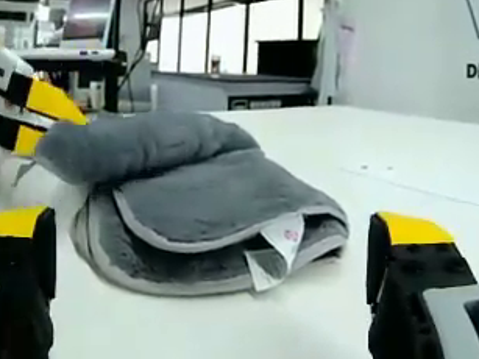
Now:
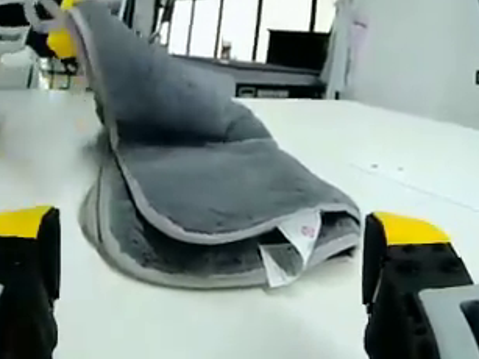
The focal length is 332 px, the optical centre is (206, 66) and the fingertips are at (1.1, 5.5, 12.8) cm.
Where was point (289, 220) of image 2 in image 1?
[271, 225]
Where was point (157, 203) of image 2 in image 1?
[143, 217]
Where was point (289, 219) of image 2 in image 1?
[271, 224]
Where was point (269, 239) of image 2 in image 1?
[253, 245]
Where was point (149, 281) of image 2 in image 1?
[137, 290]
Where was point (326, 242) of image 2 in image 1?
[310, 245]
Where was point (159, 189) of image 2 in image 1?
[146, 204]
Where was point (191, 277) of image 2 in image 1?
[178, 284]
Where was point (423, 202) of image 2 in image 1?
[415, 200]
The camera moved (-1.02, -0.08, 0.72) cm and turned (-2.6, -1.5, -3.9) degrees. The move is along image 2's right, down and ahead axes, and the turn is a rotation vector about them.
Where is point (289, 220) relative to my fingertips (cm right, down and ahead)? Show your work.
Match in image 1: (271, 225)
Lens distortion: too large to triangulate
Depth ≈ 16.2 cm
Right of the camera ≈ 4.5 cm
Down from the camera ≈ 8.4 cm
Offset = (right, down, depth) - fingertips = (4.5, 8.4, 16.2) - (1.1, 5.5, 12.8) = (3.4, 2.9, 3.4) cm
Between the fingers? no
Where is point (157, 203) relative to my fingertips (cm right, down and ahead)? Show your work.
Match in image 1: (143, 217)
Lens distortion: too large to triangulate
Depth ≈ 18.0 cm
Right of the camera ≈ -2.8 cm
Down from the camera ≈ 8.0 cm
Offset = (right, down, depth) - fingertips = (-2.8, 8.0, 18.0) - (1.1, 5.5, 12.8) = (-3.9, 2.5, 5.2) cm
Between the fingers? no
